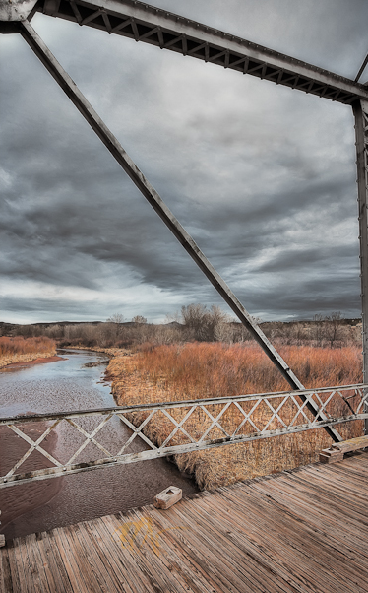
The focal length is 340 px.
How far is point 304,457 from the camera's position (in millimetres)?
8346

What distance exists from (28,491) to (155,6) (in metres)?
10.3

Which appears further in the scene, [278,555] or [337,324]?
[337,324]

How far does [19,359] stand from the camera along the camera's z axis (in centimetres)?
2886

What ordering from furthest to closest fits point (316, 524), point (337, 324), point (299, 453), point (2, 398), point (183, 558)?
1. point (337, 324)
2. point (2, 398)
3. point (299, 453)
4. point (316, 524)
5. point (183, 558)

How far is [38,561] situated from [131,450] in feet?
26.0

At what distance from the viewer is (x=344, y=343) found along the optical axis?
67.5 ft

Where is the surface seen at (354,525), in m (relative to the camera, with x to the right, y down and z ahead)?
(1.98, 2.66, 3.90)

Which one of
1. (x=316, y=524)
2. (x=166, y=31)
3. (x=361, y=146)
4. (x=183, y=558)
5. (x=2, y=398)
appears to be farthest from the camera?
(x=2, y=398)

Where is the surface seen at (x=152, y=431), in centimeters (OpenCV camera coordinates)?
(-105, 444, 1101)

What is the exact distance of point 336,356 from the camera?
14822 millimetres

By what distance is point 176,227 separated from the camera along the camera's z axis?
181 inches

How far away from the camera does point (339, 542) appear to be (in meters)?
3.58

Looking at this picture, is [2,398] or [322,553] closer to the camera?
[322,553]

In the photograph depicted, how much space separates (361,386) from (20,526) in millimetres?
7405

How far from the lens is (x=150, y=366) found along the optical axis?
17.4 meters

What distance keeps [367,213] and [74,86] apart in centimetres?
578

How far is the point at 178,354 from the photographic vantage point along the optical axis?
17.5 meters

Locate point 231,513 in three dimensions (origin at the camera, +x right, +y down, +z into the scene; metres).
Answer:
(0.58, 2.65, 4.10)

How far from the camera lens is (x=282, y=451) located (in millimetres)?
8605

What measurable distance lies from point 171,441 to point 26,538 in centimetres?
770

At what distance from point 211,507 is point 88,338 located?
43.7 meters
